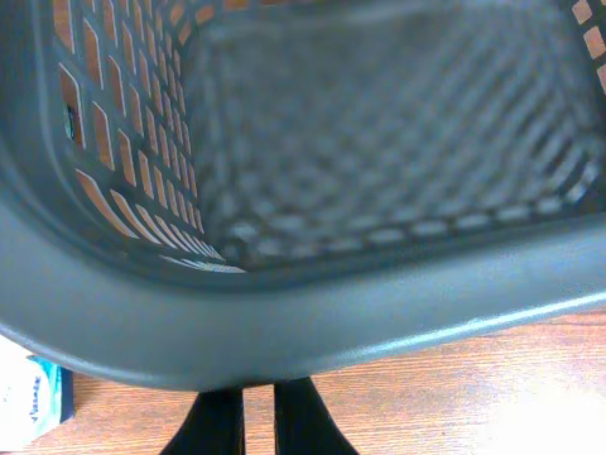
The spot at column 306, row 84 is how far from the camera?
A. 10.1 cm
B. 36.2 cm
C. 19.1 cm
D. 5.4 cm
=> B
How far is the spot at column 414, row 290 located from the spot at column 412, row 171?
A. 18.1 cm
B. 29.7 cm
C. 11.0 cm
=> B
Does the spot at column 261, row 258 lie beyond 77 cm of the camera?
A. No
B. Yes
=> A
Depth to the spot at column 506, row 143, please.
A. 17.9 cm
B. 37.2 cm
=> B
